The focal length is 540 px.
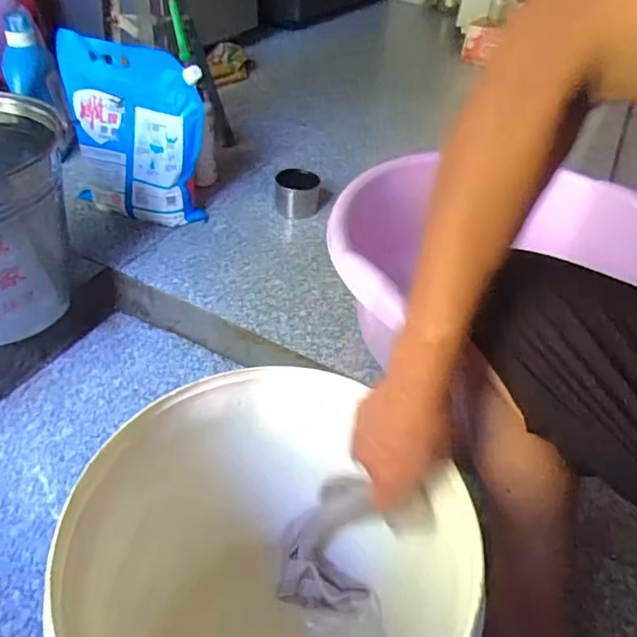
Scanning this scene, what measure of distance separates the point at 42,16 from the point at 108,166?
120.1 centimetres

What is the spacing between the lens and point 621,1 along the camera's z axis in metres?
0.253

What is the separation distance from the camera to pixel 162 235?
3.511 ft

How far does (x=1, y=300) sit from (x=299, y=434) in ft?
1.704

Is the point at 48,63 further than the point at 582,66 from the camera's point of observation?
Yes

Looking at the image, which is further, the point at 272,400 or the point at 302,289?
the point at 302,289

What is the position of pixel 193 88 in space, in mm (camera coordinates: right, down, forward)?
(-215, -396, 922)

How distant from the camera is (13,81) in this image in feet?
3.674

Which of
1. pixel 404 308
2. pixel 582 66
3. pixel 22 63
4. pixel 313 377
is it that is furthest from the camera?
pixel 22 63

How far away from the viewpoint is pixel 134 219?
3.574ft

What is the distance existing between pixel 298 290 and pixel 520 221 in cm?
68.3

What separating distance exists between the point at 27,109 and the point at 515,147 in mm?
801

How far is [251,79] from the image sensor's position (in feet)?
5.394

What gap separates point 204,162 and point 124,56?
0.964ft

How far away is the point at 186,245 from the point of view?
105.4 centimetres

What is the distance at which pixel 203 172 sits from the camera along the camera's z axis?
3.894 feet

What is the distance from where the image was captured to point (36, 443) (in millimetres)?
811

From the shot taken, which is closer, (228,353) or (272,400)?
(272,400)

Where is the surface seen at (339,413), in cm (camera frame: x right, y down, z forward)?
(2.1, 9.4, 53.2)

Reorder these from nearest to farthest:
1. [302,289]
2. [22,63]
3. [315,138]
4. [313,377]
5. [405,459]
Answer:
[405,459]
[313,377]
[302,289]
[22,63]
[315,138]

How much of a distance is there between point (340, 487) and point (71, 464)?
1.479 feet

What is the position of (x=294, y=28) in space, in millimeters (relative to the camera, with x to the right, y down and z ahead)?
(-94, -1121, 2075)

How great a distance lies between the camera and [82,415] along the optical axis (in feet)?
2.810
